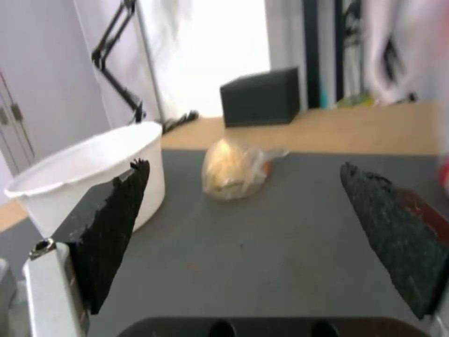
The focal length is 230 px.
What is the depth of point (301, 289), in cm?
20.9
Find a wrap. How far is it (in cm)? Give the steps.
Location: (234, 171)
Endpoints: (202, 164), (267, 177)
Size in the image = √((267 - 202)² + (177 - 164)²) = 66 px
Physical size ≈ 11.2 cm
Distance = focal length · physical size / size in the image = 230 · 11.2 / 66 = 39.0 cm
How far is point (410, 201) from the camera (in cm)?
8.4
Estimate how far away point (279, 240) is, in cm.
26.7
